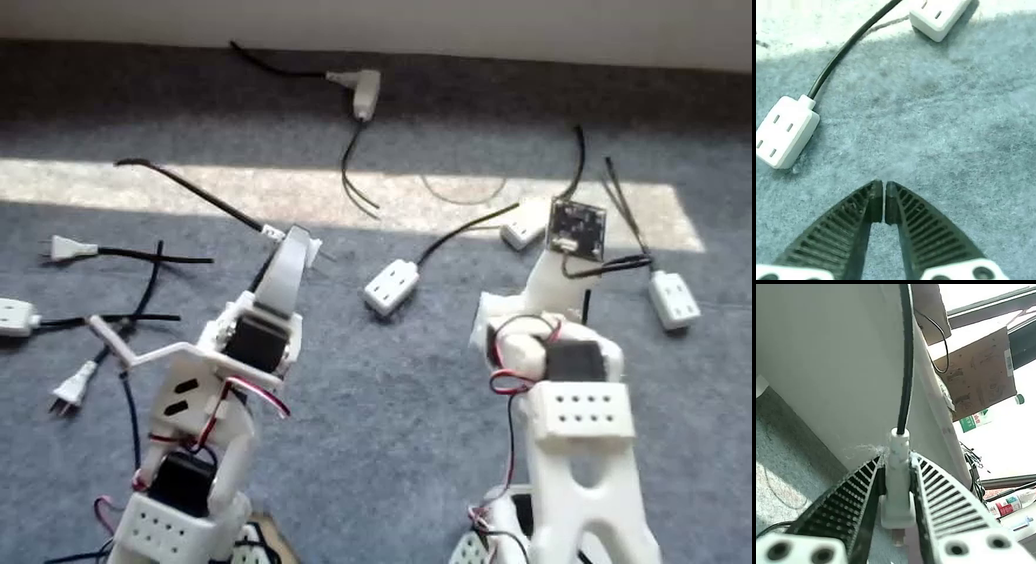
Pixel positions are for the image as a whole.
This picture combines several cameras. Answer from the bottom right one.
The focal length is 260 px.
farther target (pixel [852, 336], the white two-prong plug at pixel [895, 501]) = Pixel [852, 336].
depth to pixel [1018, 317] = 707 mm.
closest to lens, pixel [830, 301] or pixel [791, 395] = Pixel [830, 301].
sensor-to-pixel [894, 413] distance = 541 mm.
true distance pixel [830, 301] to the white two-prong plug at pixel [895, 501] = 350 mm.
distance between pixel [894, 413] and pixel [930, 379] = 110 mm.
